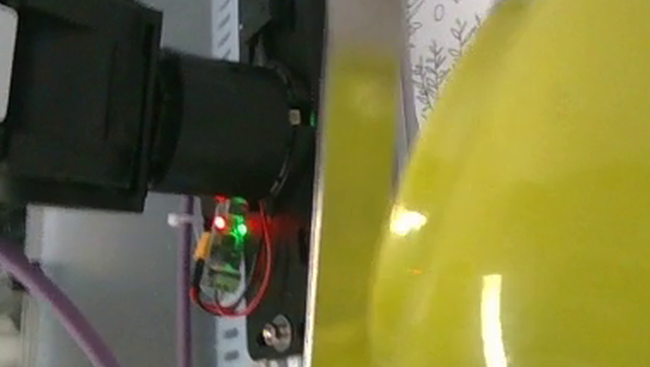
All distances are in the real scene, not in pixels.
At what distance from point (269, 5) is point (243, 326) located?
0.518 feet

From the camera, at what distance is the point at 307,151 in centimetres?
32.4

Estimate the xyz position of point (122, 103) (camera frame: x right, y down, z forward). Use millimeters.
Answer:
(-72, -29, 273)

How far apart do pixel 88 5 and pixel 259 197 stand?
11.6 cm

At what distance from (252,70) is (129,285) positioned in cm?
24.8

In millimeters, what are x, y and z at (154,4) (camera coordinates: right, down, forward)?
(-121, -129, 544)

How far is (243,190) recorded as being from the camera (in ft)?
1.075

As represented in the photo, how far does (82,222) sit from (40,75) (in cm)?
40.6

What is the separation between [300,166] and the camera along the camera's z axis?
32.4cm

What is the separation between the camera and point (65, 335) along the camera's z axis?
63.6 centimetres

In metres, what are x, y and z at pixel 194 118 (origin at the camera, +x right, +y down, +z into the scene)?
(-0.051, -0.026, 0.299)

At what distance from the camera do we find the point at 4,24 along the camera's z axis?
0.764 feet

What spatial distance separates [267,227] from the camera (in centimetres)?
33.9

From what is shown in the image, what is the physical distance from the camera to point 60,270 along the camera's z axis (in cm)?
67.0

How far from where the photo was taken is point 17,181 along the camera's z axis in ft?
0.827

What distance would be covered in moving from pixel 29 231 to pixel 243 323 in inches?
19.35

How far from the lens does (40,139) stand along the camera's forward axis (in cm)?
24.8
